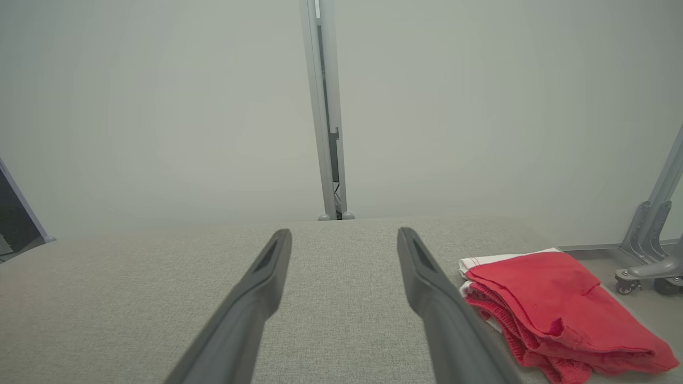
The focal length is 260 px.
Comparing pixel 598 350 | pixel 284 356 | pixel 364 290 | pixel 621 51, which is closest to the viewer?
pixel 598 350

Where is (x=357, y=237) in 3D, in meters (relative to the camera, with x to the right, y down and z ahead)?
(0.030, 0.042, 0.455)

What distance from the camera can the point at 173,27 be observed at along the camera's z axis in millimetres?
613

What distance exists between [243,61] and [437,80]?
19.13 inches

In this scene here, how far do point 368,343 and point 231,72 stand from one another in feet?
2.27

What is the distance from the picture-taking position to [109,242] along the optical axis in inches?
20.20

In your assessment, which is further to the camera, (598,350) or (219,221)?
(219,221)

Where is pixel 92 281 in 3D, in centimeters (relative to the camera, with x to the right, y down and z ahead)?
(-37.4, 10.3, 38.8)

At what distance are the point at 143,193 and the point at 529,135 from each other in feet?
3.73

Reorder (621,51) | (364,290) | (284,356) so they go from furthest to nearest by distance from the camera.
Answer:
1. (621,51)
2. (364,290)
3. (284,356)

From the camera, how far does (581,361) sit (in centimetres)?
20.8

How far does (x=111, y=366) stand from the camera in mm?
259

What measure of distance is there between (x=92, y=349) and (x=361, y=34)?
740 mm

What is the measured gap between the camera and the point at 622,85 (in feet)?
2.09

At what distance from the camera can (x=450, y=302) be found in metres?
0.07

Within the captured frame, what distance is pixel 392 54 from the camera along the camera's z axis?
2.077 ft

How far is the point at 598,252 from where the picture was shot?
874 mm

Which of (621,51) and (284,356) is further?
(621,51)

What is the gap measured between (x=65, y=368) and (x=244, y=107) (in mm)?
620

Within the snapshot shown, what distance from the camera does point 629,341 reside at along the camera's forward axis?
7.98 inches

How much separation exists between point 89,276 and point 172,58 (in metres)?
0.54

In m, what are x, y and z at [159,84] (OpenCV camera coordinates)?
(-0.464, -0.333, 0.667)

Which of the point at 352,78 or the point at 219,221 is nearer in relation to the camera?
the point at 352,78
